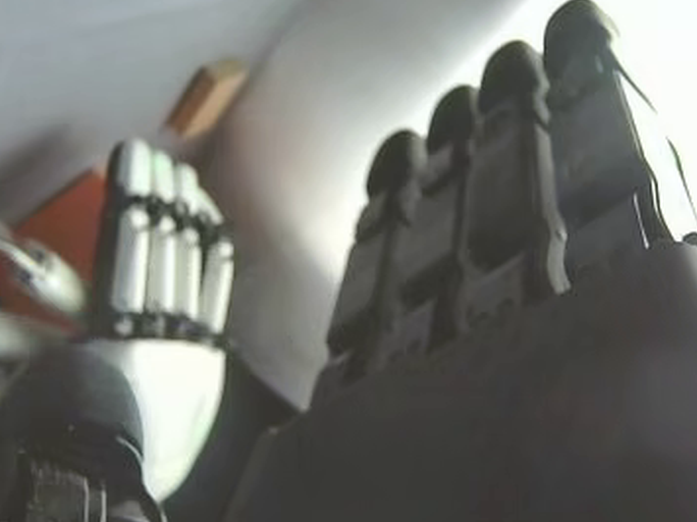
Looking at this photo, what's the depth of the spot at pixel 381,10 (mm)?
426 millimetres
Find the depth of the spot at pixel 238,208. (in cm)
56.8 centimetres
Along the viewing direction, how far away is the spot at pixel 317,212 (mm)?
534 millimetres
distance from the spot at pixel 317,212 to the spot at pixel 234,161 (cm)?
8.2 centimetres
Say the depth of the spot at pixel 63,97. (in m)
0.329 metres
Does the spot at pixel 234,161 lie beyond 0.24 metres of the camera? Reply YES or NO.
YES
